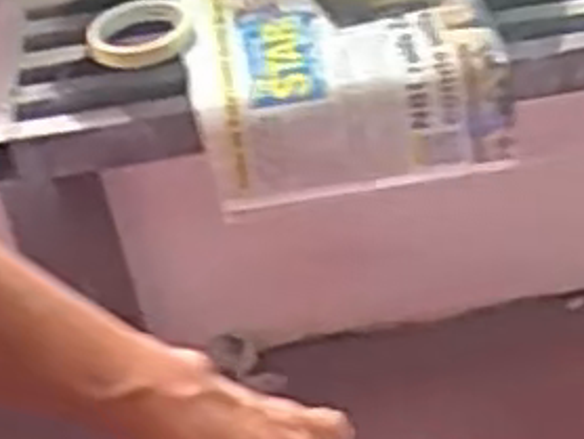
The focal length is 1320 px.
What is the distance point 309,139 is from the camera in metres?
1.18

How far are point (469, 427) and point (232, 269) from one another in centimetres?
39.5

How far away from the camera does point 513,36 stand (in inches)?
47.65

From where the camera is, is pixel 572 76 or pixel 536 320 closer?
pixel 572 76

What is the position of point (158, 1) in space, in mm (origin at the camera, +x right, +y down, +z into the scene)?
(-129, -212, 1292)

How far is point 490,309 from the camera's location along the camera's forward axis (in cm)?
183.8

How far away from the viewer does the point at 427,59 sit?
1.21 meters

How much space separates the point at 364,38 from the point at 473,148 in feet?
0.48

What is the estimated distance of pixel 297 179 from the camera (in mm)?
1182

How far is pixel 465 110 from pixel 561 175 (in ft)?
1.69

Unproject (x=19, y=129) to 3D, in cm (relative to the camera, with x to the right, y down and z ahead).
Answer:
(-24.1, -8.1, 119.3)

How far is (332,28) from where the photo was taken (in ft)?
4.08

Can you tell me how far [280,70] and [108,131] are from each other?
0.16 meters

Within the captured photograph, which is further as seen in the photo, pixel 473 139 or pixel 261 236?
pixel 261 236

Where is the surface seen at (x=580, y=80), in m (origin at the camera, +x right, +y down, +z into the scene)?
(0.265, -0.127, 1.196)

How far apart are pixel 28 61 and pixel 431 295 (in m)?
0.74

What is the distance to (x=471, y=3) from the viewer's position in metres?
1.25

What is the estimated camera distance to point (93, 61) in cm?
126.2

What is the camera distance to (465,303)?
183.5 centimetres

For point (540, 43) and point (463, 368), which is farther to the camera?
point (463, 368)

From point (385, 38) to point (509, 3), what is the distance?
5.18 inches
